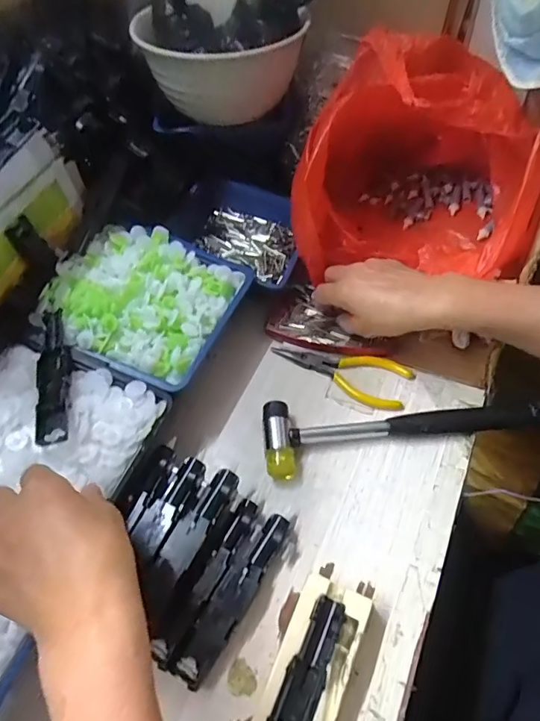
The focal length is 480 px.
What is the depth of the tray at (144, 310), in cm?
42.6
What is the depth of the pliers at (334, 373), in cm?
44.0
